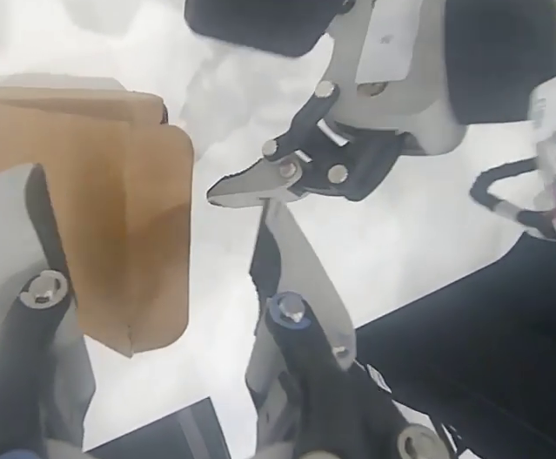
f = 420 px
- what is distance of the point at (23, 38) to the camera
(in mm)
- 192 millimeters
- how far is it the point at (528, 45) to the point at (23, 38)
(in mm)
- 218 millimeters
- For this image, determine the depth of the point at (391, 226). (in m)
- 0.392 meters
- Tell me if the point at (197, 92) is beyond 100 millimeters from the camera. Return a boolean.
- true
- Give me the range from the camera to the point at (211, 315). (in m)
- 0.329 meters
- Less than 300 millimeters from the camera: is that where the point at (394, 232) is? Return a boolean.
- false
